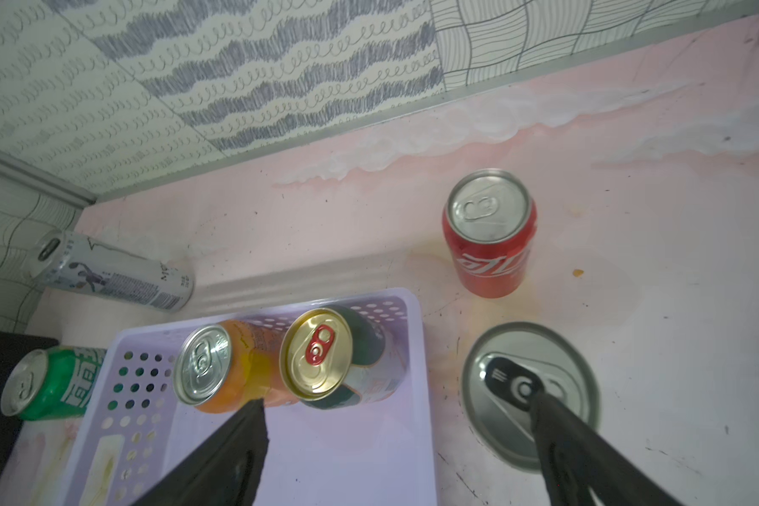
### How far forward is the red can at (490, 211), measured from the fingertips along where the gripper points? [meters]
0.119 m

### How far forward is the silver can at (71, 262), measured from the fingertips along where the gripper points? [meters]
0.190 m

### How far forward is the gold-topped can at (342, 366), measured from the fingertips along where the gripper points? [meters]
0.068 m

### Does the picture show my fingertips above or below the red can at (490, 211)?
Below

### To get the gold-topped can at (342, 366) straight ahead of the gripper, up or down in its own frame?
Down

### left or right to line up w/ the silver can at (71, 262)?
Left

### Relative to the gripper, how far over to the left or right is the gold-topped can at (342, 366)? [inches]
Left: 1.4 in

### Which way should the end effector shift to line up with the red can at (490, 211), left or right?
Right

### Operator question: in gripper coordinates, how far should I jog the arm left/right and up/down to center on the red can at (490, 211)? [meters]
Right: 0.060 m, up: 0.024 m

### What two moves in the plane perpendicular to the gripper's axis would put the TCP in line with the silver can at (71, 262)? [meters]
Left: 0.336 m, down: 0.054 m

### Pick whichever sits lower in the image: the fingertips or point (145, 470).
Point (145, 470)

